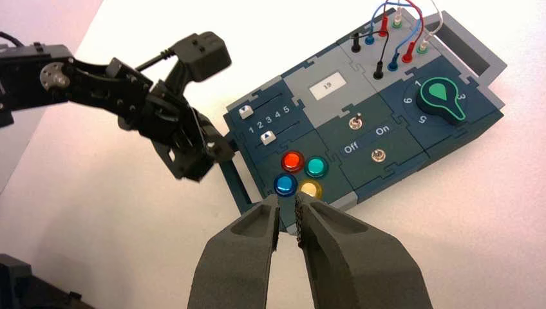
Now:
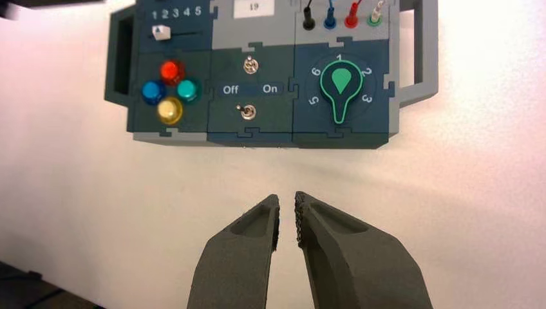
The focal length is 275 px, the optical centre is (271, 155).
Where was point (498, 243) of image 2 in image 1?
[506, 262]
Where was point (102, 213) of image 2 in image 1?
[144, 238]
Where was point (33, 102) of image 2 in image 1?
[99, 146]
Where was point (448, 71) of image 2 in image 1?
hidden
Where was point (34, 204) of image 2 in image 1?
[86, 230]
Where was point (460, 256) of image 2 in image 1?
[471, 275]
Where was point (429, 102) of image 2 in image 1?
hidden
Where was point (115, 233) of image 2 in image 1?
[153, 256]
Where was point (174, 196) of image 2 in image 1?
[209, 221]
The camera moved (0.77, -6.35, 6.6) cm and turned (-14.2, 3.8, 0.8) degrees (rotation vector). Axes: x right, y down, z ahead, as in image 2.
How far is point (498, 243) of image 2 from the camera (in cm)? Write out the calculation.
Same point in image 1: (506, 262)
Lens distortion: small
With the camera's turn undone = (506, 262) rotated by (14.2, -3.8, -0.8) degrees = (465, 183)
Disparity in y = 183 - 243 = -60 px
Pixels from centre = 183 - 155 = 28 px
Depth = (focal length * move down - pixels from centre * move ahead) / disparity = (275 * (-6.35) - 28 * 6.6) / (-60) = (-1746.25 - 184.8) / (-60) = -1931.05 / (-60) = 32.2 cm
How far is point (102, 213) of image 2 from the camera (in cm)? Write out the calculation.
Same point in image 1: (144, 238)
Lens distortion: small
With the camera's turn undone = (144, 238) rotated by (14.2, -3.8, -0.8) degrees = (128, 171)
Disparity in y = 171 - 213 = -42 px
Pixels from centre = 171 - 155 = 16 px
Depth = (focal length * move down - pixels from centre * move ahead) / disparity = (275 * (-6.35) - 16 * 6.6) / (-42) = (-1746.25 - 105.6) / (-42) = -1851.85 / (-42) = 44.1 cm
